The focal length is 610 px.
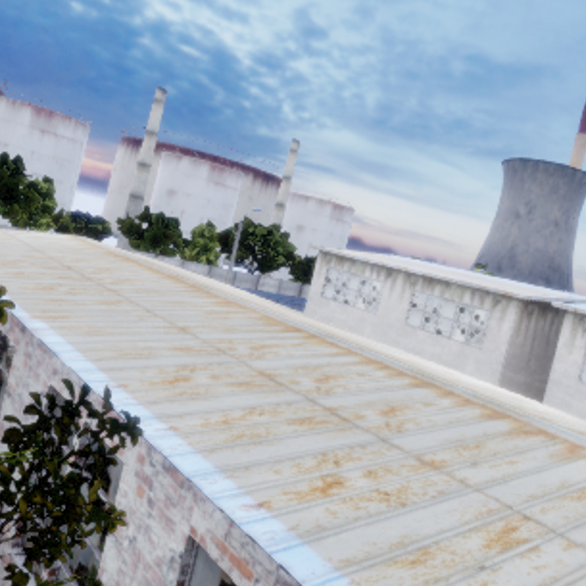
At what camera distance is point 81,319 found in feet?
45.5

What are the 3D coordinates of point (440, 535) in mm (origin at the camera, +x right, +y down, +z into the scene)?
(1561, 2529, 6306)

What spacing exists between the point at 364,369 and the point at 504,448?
13.3 ft

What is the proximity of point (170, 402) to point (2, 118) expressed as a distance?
83.1m

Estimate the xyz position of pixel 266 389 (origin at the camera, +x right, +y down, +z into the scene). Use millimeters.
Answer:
(-399, 1637, 10552)

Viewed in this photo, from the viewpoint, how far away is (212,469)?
7.29 metres

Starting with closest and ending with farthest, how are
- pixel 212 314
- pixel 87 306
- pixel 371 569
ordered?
1. pixel 371 569
2. pixel 87 306
3. pixel 212 314

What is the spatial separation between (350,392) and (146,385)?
3422 millimetres

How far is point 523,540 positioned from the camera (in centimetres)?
634

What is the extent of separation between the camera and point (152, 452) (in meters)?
8.36

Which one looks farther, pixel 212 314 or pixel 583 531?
pixel 212 314

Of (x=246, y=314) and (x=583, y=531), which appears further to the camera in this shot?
(x=246, y=314)

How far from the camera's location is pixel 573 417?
15202 millimetres

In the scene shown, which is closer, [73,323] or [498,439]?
[498,439]

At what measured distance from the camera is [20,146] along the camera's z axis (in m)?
81.7

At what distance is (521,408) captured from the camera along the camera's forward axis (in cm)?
1217

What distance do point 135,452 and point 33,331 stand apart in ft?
15.8

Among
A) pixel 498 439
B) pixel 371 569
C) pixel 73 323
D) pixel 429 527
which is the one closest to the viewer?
pixel 371 569

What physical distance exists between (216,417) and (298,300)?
60.9 m

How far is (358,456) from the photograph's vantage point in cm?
813

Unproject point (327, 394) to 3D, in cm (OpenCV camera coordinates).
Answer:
(64, 177, 1063)

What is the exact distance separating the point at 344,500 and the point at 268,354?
6.21 meters

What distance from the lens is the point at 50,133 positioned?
82939 mm
